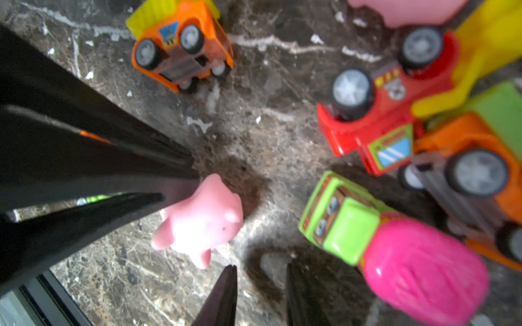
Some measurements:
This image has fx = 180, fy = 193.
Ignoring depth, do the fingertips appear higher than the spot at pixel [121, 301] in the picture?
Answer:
yes
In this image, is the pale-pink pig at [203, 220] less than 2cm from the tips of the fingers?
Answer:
no
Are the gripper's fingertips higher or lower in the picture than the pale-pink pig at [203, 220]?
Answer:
lower
